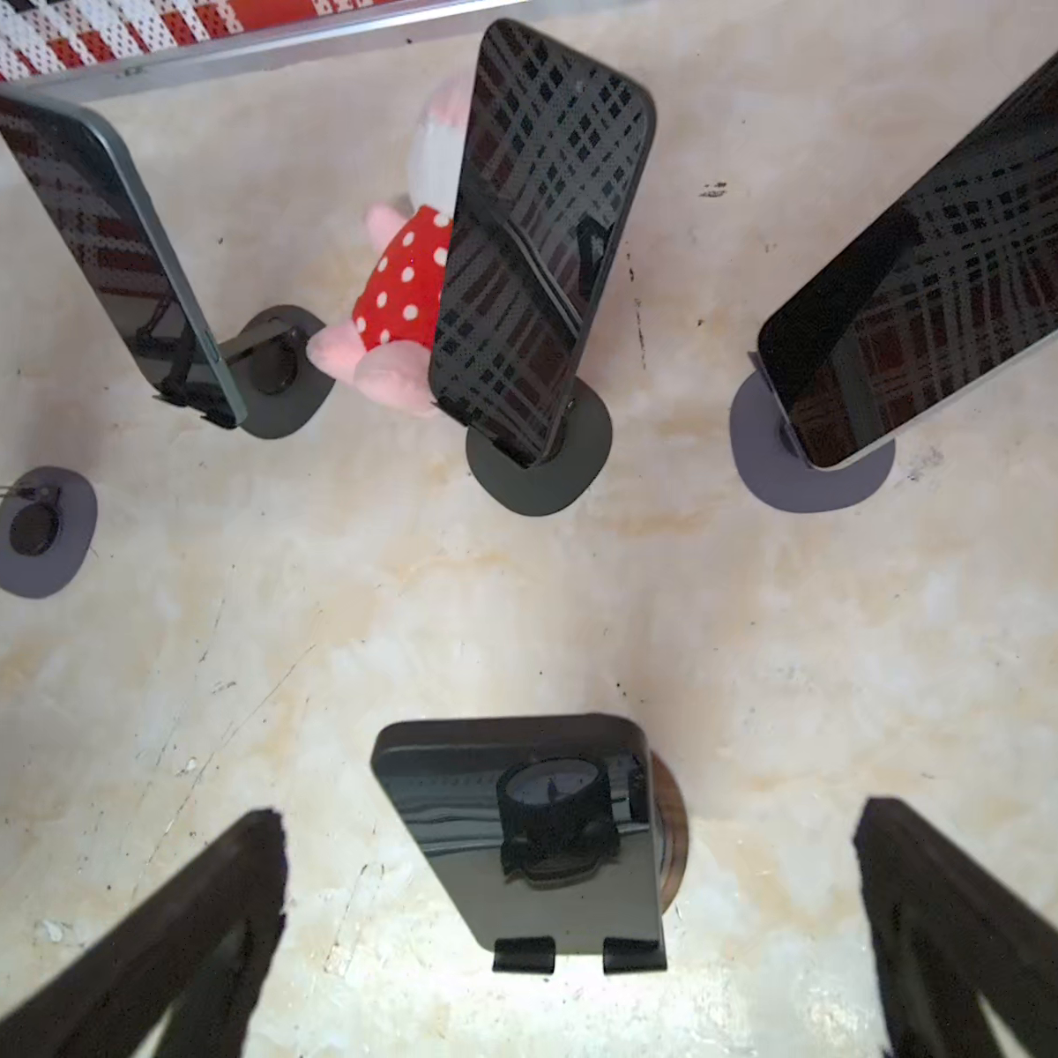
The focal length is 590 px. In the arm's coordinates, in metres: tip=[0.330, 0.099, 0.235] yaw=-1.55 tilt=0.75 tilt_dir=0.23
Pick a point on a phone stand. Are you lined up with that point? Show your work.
Phone stand: at (282, 383)
Spot straight below the gripper: (609, 792)
Gap right in the image ≈ -0.225 m
Gap up in the image ≈ 0.201 m
Image right, in the arm's axes = (cos(yaw), sin(yaw)) = (cos(-1.55), sin(-1.55)) = (0.021, -1.000)
Image up, in the arm's axes = (-sin(yaw), cos(yaw)) = (1.000, 0.021)
Move = gap right × image right + gap up × image up = -0.225 × (0.021, -1.000) + 0.201 × (1.000, 0.021) = (0.196, 0.229) m
Goal = tip + move = (0.330, 0.099) + (0.196, 0.229) = (0.526, 0.328) m
Distance to move = √(0.196² + 0.229²) = 0.301 m
Lined up (within 0.02 m)? 0.301 ≥ 0.02, so no
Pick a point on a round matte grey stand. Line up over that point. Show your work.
Round matte grey stand: at (800, 490)
Spot straight below the gripper: (609, 792)
Gap right in the image ≈ 0.084 m
Gap up in the image ≈ 0.117 m
Image right, in the arm's axes = (cos(yaw), sin(yaw)) = (cos(-1.55), sin(-1.55)) = (0.021, -1.000)
Image up, in the arm's axes = (-sin(yaw), cos(yaw)) = (1.000, 0.021)
Move = gap right × image right + gap up × image up = 0.084 × (0.021, -1.000) + 0.117 × (1.000, 0.021) = (0.119, -0.082) m
Goal = tip + move = (0.330, 0.099) + (0.119, -0.082) = (0.449, 0.017) m
Distance to move = √(0.119² + (-0.082)²) = 0.145 m
Lined up before moving (within 0.02 m)? 0.145 ≥ 0.02, so no
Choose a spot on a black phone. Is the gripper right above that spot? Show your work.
Black phone: at (558, 119)
Spot straight below the gripper: (609, 792)
Gap right in the image ≈ -0.013 m
Gap up in the image ≈ 0.197 m
Image right, in the arm's axes = (cos(yaw), sin(yaw)) = (cos(-1.55), sin(-1.55)) = (0.021, -1.000)
Image up, in the arm's axes = (-sin(yaw), cos(yaw)) = (1.000, 0.021)
Move = gap right × image right + gap up × image up = -0.013 × (0.021, -1.000) + 0.197 × (1.000, 0.021) = (0.197, 0.017) m
Goal = tip + move = (0.330, 0.099) + (0.197, 0.017) = (0.527, 0.116) m
Distance to move = √(0.197² + 0.017²) = 0.198 m
Lined up (within 0.02 m)? 0.198 ≥ 0.02, so no
